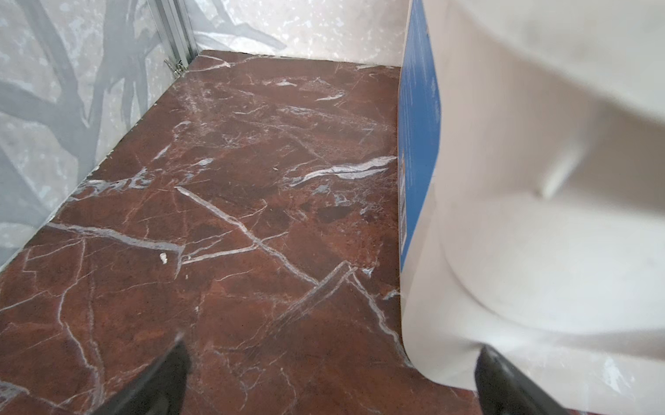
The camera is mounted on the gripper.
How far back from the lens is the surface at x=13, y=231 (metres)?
0.251 metres from the camera.
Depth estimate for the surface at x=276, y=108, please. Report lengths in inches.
It's 12.3 inches away.
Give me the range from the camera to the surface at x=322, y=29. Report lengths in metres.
That's 0.393 metres.
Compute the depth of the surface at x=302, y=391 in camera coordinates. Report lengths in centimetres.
15.6 centimetres.
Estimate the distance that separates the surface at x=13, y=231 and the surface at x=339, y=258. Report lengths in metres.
Roughly 0.282 metres in a straight line.
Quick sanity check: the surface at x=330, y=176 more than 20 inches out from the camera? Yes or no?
no
